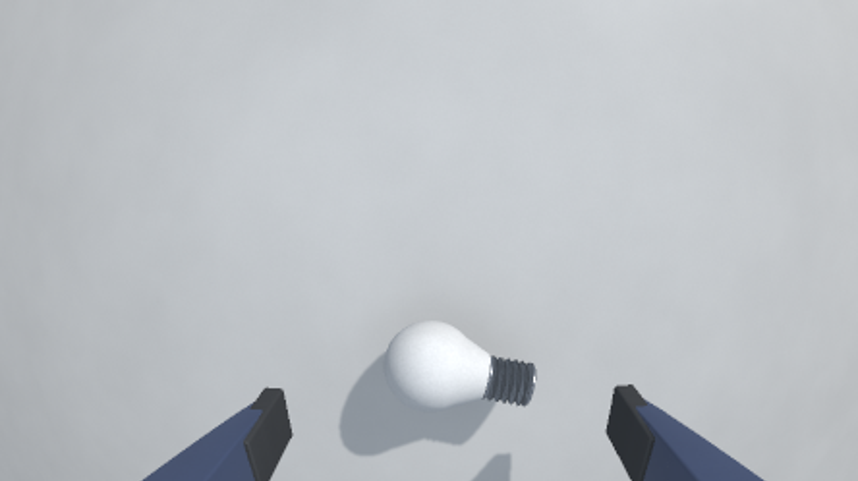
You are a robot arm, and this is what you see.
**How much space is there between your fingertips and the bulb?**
Roughly 1.3 centimetres

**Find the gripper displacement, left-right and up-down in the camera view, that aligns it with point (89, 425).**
18.0 centimetres to the left and 4.6 centimetres down

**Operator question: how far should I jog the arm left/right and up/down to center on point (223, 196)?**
7.5 centimetres to the left and 5.8 centimetres up

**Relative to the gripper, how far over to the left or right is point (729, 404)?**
11.3 centimetres to the right

